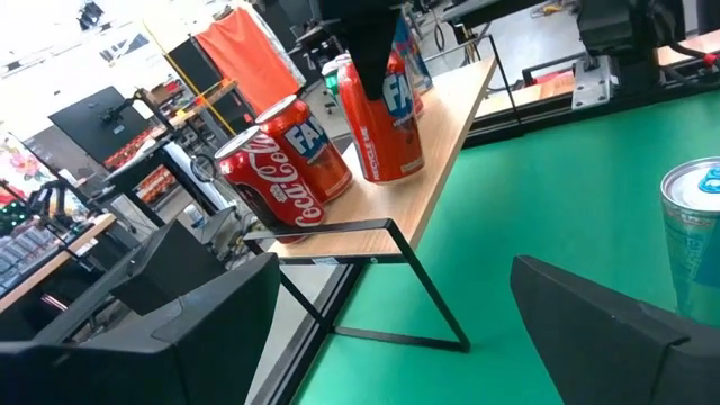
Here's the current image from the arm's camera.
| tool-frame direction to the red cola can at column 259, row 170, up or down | down |
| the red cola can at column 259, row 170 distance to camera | 35.0 centimeters |
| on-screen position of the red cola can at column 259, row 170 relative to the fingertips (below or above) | above |
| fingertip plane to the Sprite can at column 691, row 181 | 12.4 centimeters |
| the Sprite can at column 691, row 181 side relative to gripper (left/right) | right |
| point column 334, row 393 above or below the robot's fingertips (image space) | below |
